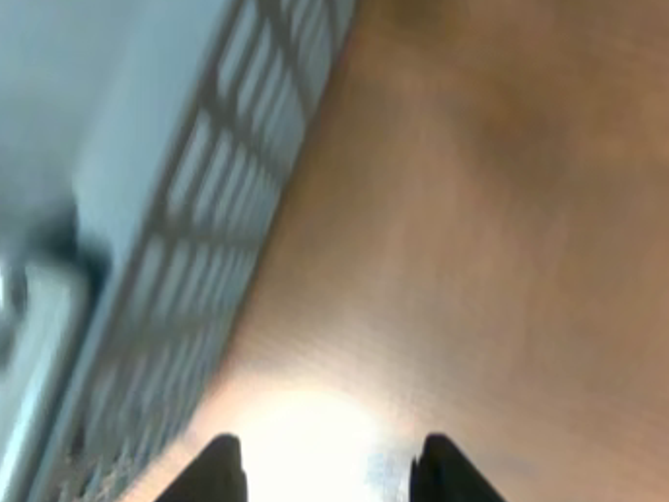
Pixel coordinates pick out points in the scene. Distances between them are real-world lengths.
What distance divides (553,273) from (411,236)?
8.3 cm

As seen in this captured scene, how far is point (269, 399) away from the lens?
14.82 inches

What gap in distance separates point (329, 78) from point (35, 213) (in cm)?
19.4

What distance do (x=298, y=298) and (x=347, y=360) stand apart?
4.7 cm

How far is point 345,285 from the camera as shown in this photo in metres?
0.375

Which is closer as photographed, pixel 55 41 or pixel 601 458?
pixel 601 458

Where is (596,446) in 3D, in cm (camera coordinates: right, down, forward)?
(14.5, 10.9, 35.2)

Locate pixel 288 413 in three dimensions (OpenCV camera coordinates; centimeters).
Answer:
(-2.7, 9.6, 37.5)

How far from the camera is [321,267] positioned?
0.378 metres

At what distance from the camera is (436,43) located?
0.379m

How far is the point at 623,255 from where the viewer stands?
35.7 centimetres

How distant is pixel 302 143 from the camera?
383mm

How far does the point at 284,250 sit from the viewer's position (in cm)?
38.1

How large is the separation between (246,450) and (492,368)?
153mm

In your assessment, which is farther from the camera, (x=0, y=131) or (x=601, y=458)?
(x=0, y=131)

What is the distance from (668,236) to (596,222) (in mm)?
40

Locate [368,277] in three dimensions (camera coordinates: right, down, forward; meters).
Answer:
(0.020, 0.015, 0.374)

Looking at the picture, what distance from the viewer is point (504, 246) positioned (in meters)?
0.366

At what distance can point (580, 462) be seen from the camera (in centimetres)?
35.3

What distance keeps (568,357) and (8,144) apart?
1.154 ft
